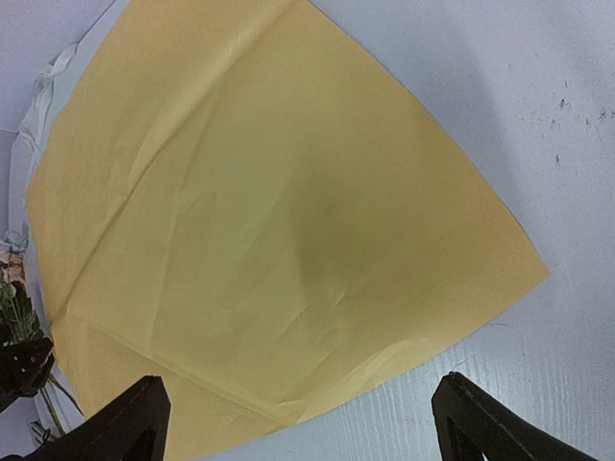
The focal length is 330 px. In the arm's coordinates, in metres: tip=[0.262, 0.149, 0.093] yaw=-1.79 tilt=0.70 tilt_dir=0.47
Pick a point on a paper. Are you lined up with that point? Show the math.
Paper: at (265, 234)
Going straight down, the gripper lands at: (386, 328)
Error right in the picture ≈ -0.081 m
Error up in the picture ≈ 0.057 m
Picture right, in the arm's axes = (cos(yaw), sin(yaw)) = (cos(-1.79), sin(-1.79)) = (-0.217, -0.976)
Picture up, in the arm's axes = (-sin(yaw), cos(yaw)) = (0.976, -0.217)
Move = error right × picture right + error up × picture up = -0.081 × (-0.217, -0.976) + 0.057 × (0.976, -0.217) = (0.073, 0.067) m
Target = tip + move = (0.262, 0.149) + (0.073, 0.067) = (0.335, 0.216) m
Distance to move = √(0.073² + 0.067²) = 0.099 m
Lined up (within 0.02 m)? 0.099 ≥ 0.02, so no
